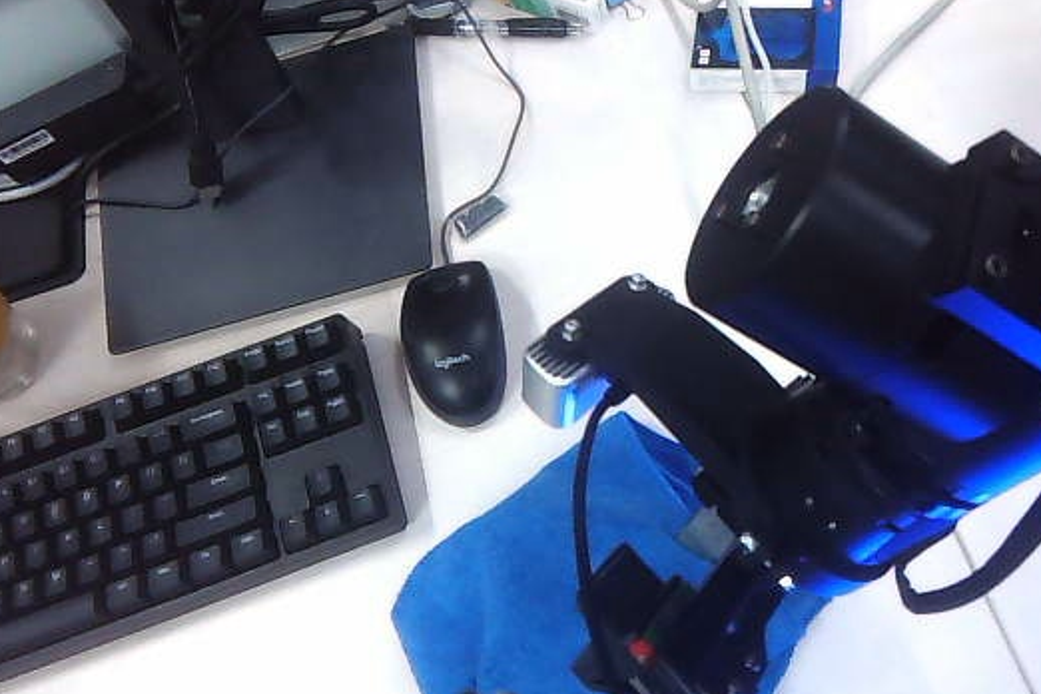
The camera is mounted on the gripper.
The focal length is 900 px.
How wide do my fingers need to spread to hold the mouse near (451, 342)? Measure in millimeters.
59 mm
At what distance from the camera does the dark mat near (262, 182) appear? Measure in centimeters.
64.1 cm
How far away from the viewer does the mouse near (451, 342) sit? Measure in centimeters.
52.9 cm
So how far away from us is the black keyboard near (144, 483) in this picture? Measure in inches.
20.4 in
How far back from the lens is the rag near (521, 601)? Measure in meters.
0.463 m
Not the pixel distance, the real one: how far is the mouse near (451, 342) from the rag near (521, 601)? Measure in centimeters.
15.5 cm
